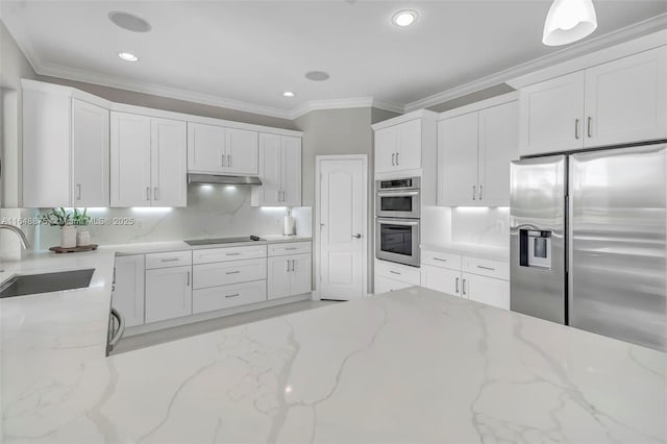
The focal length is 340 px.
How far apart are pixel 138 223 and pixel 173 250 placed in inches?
27.4

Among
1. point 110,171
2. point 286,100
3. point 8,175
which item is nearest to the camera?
point 8,175

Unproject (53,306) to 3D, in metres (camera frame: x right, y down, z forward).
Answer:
(-1.13, 0.34, 1.36)

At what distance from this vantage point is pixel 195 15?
2537 mm

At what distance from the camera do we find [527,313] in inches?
109

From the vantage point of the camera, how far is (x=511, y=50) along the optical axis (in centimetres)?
309

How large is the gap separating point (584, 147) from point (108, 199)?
4274 mm

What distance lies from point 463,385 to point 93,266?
8.72 feet

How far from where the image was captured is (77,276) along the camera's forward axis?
7.59 feet

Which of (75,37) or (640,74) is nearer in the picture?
(640,74)

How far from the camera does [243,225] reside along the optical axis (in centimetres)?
466

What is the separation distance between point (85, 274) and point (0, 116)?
1.62 meters

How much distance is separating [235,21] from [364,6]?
1.01m

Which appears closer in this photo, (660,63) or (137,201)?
(660,63)

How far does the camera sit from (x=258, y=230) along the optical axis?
4797mm

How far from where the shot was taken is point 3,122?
8.98 feet

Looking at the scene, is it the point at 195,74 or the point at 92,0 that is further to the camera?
the point at 195,74

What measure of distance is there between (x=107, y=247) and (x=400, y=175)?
11.1ft

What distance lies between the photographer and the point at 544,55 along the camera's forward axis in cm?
318

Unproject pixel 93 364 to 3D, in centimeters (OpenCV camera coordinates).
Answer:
(-60, 36, 84)

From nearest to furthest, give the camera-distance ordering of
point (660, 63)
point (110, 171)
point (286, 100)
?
point (660, 63) < point (110, 171) < point (286, 100)

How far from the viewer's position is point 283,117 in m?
4.98

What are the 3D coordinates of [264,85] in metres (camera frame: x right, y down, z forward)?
(-0.81, -1.60, 3.97)
